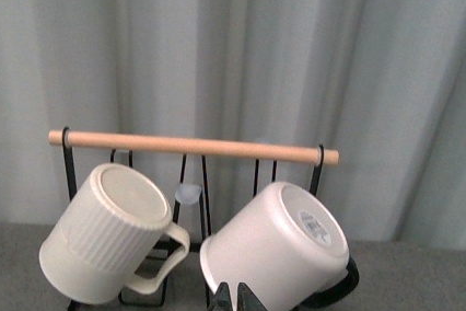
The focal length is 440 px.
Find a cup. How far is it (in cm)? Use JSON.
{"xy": [116, 217], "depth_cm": 32.3}
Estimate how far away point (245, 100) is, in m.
0.520
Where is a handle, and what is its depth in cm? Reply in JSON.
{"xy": [146, 286], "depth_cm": 40.1}
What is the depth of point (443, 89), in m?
0.456
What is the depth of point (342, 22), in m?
0.463
